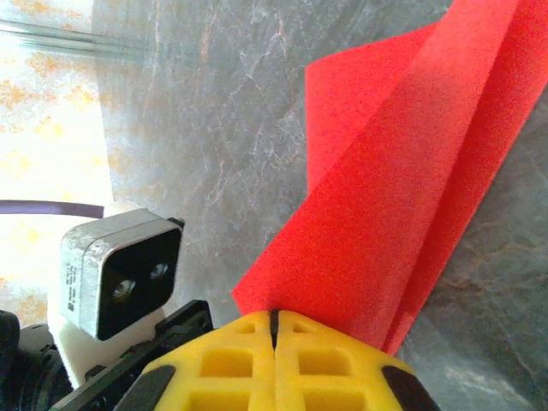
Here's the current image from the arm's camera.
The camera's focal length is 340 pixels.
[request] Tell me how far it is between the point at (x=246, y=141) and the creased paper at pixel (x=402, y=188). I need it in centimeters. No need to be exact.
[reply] 11cm.
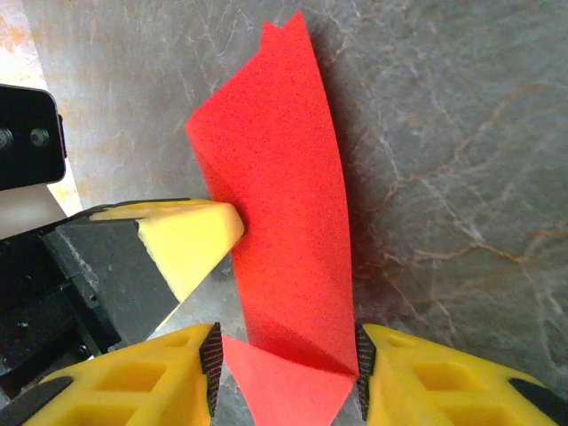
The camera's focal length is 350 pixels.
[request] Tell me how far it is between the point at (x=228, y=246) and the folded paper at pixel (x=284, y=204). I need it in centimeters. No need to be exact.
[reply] 3cm.
